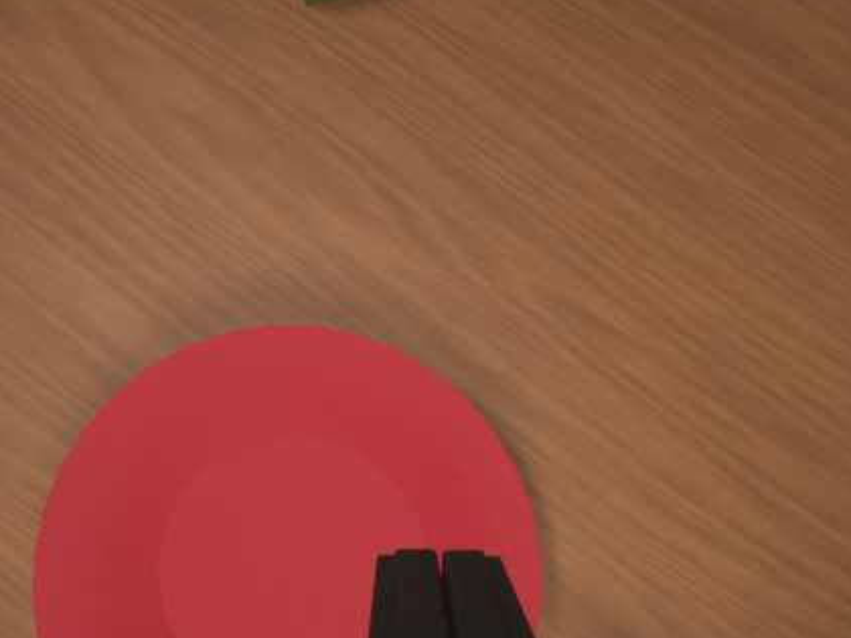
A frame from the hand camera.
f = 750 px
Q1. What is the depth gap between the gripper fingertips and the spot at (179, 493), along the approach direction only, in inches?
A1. 5 inches

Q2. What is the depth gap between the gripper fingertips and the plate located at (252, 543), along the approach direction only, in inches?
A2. 5 inches

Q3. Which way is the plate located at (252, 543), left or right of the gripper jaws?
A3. left

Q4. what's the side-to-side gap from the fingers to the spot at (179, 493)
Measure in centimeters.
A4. left 8 centimeters

